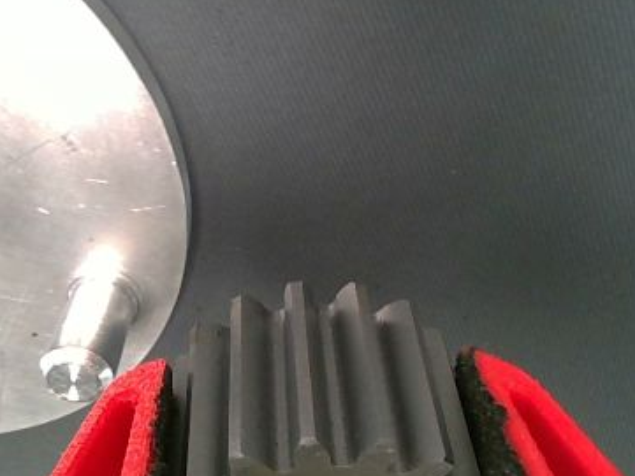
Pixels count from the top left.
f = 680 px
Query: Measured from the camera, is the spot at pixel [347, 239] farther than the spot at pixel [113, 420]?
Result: yes
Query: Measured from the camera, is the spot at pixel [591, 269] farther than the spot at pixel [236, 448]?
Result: yes
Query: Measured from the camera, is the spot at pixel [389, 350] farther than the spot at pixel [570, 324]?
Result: no
